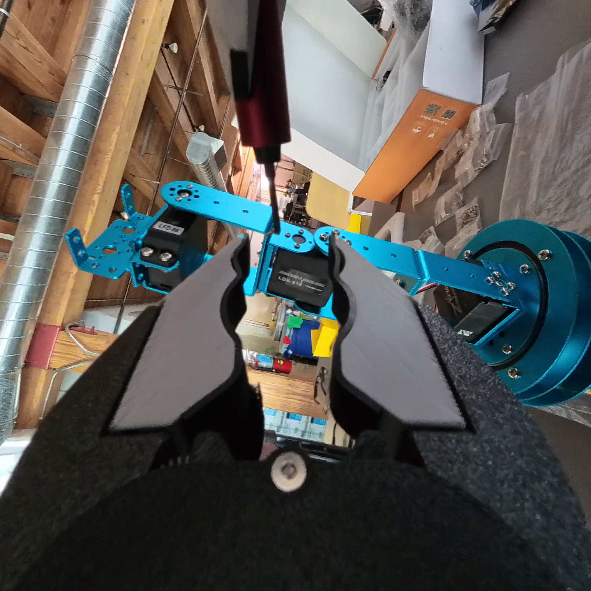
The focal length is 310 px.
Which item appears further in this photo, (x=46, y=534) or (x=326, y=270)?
(x=326, y=270)

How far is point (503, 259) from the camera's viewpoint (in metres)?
0.212

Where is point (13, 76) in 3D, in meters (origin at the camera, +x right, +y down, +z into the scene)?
(-1.994, -1.557, 2.064)

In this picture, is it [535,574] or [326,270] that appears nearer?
[535,574]

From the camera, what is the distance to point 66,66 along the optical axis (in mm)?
2445

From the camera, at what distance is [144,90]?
8.950ft

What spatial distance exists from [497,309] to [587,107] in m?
0.211

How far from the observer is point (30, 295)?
2139 millimetres

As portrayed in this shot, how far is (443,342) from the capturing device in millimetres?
82

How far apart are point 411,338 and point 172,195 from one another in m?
0.146

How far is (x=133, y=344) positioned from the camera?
8.1cm

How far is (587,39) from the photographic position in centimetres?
25.8

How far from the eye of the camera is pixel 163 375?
0.241 ft

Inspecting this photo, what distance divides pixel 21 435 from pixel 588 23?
3211mm

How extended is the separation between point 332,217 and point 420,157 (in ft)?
3.020

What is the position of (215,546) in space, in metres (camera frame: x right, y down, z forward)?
(-0.011, 0.034, 0.047)

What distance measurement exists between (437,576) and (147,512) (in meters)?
0.041

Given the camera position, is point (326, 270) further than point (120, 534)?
Yes

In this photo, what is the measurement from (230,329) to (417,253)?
0.472 feet

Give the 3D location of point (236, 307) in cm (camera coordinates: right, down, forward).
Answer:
(-1.9, 0.3, 10.0)

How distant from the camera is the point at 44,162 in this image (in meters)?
2.079
